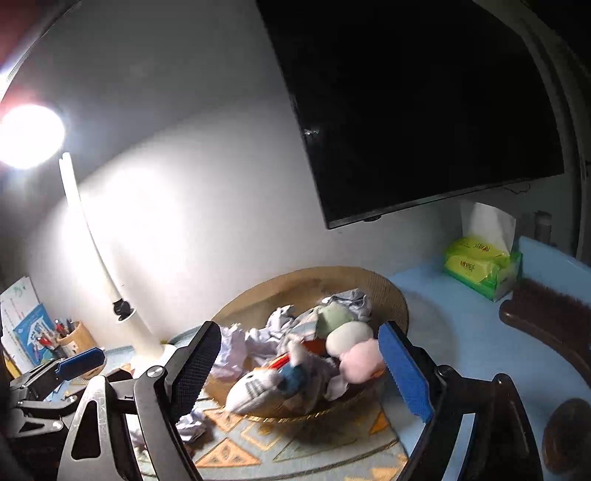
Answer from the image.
What's the z-distance of the spot at x=183, y=292 from the camera?
about 382 mm
What's the depth to the spot at x=157, y=278?
about 364 mm
Is the spot at x=180, y=202 nearer to the camera than the spot at x=344, y=211, or the other way round?
the spot at x=344, y=211
what is distance of the spot at x=389, y=112 to the camera
about 226 mm
What's the depth to the spot at x=180, y=261?
about 363 mm
